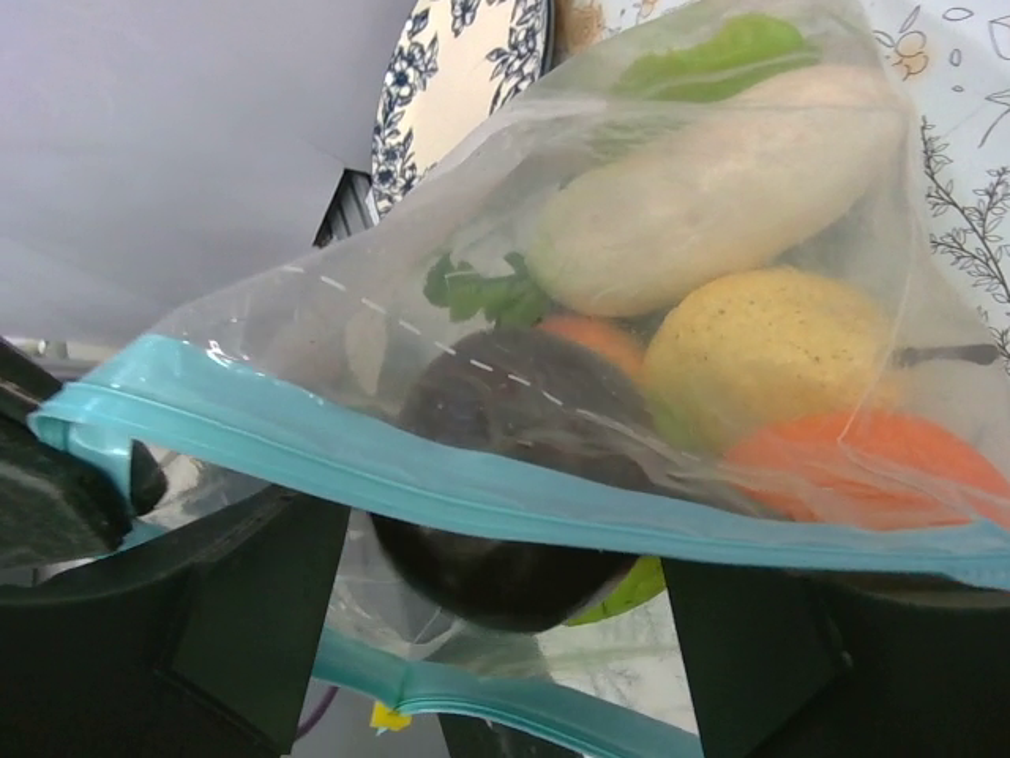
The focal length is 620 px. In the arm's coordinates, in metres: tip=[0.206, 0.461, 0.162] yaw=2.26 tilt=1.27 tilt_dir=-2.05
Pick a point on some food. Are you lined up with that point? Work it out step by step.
Food: pixel (717, 196)
Spot straight below the gripper: (798, 482)
Gap right in the picture ≈ 0.017 m (measured in the arm's xy plane; from this camera angle, the point appears left of the landing spot)
Gap up in the picture ≈ 0.088 m
Picture right, in the arm's axes = (cos(yaw), sin(yaw)) = (cos(2.26), sin(2.26)) = (-0.636, 0.772)
Picture up, in the arm's axes = (-sin(yaw), cos(yaw)) = (-0.772, -0.636)
Move = gap right × picture right + gap up × picture up = 0.017 × (-0.636, 0.772) + 0.088 × (-0.772, -0.636) = (-0.079, -0.043) m
Goal = tip + move = (0.206, 0.461) + (-0.079, -0.043) = (0.127, 0.418) m
Distance to move = √((-0.079)² + (-0.043)²) = 0.090 m
Lined up (within 0.02 m)? 0.090 ≥ 0.02, so no
